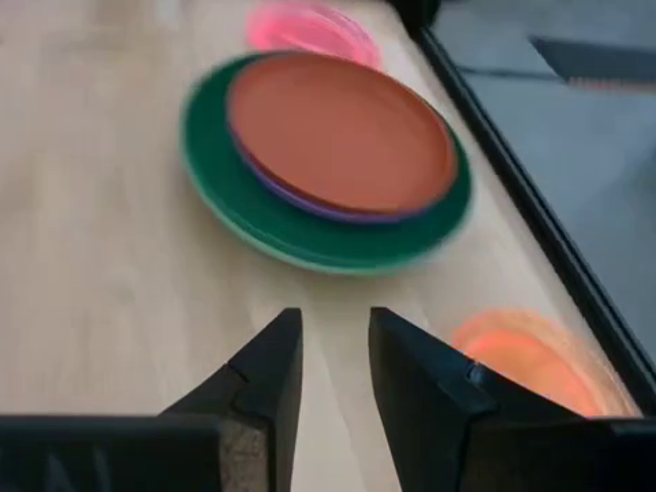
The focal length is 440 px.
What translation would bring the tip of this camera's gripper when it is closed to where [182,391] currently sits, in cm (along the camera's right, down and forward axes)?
(-9.3, 7.2, 16.1)

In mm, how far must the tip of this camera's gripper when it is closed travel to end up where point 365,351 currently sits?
227

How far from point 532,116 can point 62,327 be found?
2.37 m

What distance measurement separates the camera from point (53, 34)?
40.5 cm

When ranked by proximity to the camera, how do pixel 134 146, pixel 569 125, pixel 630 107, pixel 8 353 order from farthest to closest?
pixel 630 107
pixel 569 125
pixel 134 146
pixel 8 353

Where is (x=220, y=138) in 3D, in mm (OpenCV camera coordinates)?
(-86, -86, 349)

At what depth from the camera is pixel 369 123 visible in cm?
42.3

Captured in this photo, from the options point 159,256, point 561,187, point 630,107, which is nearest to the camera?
point 159,256

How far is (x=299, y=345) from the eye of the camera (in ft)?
0.28

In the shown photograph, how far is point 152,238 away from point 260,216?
0.09m

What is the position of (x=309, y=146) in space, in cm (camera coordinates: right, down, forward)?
(-1.6, -8.4, 37.6)

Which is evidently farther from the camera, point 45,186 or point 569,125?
point 569,125

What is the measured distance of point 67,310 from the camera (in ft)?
0.90

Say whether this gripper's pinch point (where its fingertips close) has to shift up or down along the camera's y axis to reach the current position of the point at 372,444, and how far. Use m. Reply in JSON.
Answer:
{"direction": "down", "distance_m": 0.111}

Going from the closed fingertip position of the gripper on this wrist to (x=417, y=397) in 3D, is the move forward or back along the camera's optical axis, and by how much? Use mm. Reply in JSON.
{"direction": "back", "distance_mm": 34}

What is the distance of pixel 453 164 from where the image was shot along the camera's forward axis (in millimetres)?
388

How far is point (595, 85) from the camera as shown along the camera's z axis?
258.7cm

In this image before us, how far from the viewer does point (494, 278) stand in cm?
40.7

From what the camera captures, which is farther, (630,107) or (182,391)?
(630,107)

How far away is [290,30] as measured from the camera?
0.52 metres

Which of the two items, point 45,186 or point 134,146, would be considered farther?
point 134,146

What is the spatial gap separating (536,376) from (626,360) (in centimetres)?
9.1

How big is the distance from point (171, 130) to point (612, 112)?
2.75m

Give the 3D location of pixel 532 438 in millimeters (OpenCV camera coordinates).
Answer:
(21, 20, 47)

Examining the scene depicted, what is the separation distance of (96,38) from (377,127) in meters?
0.29

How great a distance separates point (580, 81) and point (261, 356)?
2.98 m

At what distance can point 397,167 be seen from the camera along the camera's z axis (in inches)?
15.27
